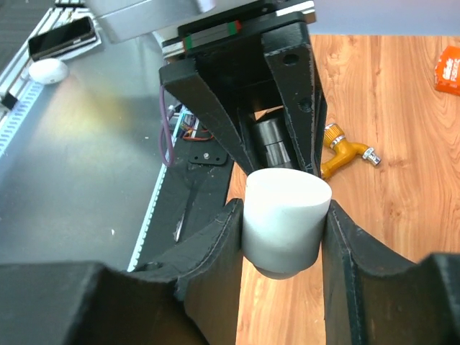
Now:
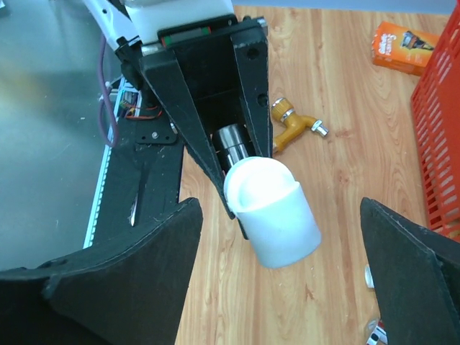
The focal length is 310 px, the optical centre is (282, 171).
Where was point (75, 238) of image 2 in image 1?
[126, 247]
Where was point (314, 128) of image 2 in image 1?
[366, 156]
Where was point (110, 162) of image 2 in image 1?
[164, 179]
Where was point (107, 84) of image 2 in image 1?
[170, 108]
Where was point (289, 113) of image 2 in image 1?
[339, 139]
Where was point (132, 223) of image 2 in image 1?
[176, 238]
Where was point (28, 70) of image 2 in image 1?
[110, 95]
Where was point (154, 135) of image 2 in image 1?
[206, 155]
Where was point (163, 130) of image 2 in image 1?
[215, 152]
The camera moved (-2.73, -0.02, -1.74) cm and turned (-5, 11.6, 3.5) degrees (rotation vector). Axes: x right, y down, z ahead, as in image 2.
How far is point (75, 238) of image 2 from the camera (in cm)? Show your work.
In image 1: (126, 247)
Lens distortion: small
With the camera's turn undone = (126, 247) rotated by (5, -11.6, -3.5) degrees = (47, 239)
Shift in x = 47 - 75 = -28 px
Pixels from centre = 47 - 282 = -235 px
Depth = (focal length · move right - pixels from centre · move ahead) / shift = (310 · (-2.73) - (-235) · (-1.74)) / (-28) = (-846.3 - 408.9) / (-28) = -1255.2 / (-28) = 44.8 cm
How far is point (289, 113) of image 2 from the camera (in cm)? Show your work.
In image 1: (339, 139)
Lens distortion: small
With the camera's turn undone = (339, 139) rotated by (5, -11.6, -3.5) degrees = (273, 110)
Shift in x = 273 - 289 = -16 px
Pixels from centre = 273 - 282 = -9 px
Depth = (focal length · move right - pixels from centre · move ahead) / shift = (310 · (-2.73) - (-9) · (-1.74)) / (-16) = (-846.3 - 15.66) / (-16) = -861.96 / (-16) = 53.9 cm
